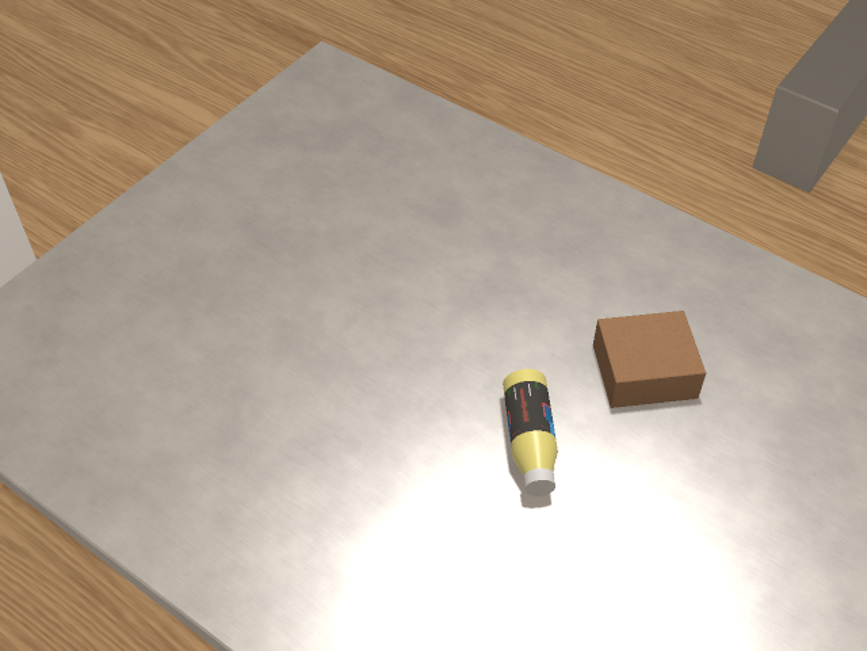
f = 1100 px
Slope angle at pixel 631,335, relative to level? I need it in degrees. 0°
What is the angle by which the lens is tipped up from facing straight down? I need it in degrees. 39°
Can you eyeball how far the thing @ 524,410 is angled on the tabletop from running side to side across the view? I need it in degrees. 86°
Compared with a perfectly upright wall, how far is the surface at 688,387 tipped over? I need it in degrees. 0°
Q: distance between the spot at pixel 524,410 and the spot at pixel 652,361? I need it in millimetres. 145 millimeters
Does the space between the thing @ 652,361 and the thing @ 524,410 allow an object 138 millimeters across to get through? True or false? False
